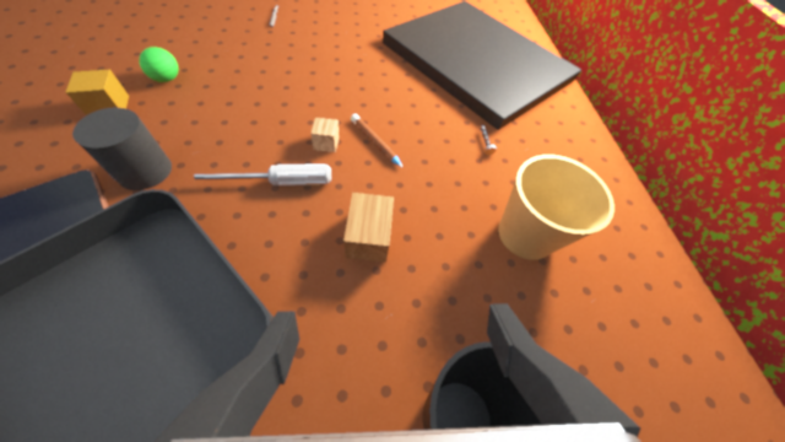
[request] How far are the tips of the gripper jaws from the bolt in metres? Reply in plain English.
[reply] The distance from the fingertips to the bolt is 0.335 m.
[request] How far are the tips of the gripper jaws from the screwdriver near (281,174) in metres? Reply in plain English.
[reply] The distance from the fingertips to the screwdriver near (281,174) is 0.258 m.
[request] How far are the tips of the gripper jaws from the pen in metres? Reply in plain English.
[reply] The distance from the fingertips to the pen is 0.302 m.
[request] How far are the tips of the gripper jaws from the cup near (475,394) in metres? Reply in plain English.
[reply] The distance from the fingertips to the cup near (475,394) is 0.184 m.
[request] How far are the tips of the gripper jaws from the cup near (557,201) in metres? Reply in plain English.
[reply] The distance from the fingertips to the cup near (557,201) is 0.278 m.
[request] How far are the tips of the gripper jaws from the point at (182,274) in metres? Reply in plain English.
[reply] The distance from the fingertips to the point at (182,274) is 0.252 m.
[request] In 3D, how far are the fingertips from the tray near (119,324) in metres? Reply in plain English.
[reply] The tray is located 0.267 m from the end effector's fingertips.
[request] Does the block near (368,227) appear on the left or right relative to the tool tip? Reply in plain English.
[reply] With the gripper as reference, the block near (368,227) sits to the left.
